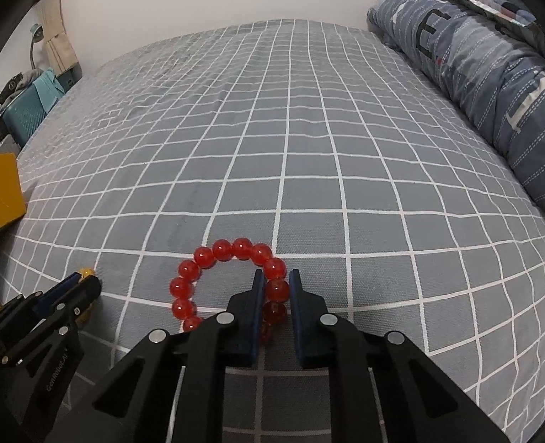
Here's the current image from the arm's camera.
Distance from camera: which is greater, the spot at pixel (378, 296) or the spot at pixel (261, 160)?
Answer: the spot at pixel (261, 160)
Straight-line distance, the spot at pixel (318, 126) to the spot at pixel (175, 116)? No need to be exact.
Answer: 21 centimeters
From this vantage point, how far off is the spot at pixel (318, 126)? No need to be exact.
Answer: 23 centimeters
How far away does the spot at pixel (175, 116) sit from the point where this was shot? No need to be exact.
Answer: 28 centimeters
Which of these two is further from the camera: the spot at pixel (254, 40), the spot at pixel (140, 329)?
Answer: the spot at pixel (254, 40)
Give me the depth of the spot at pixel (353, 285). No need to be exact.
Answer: 12 centimeters
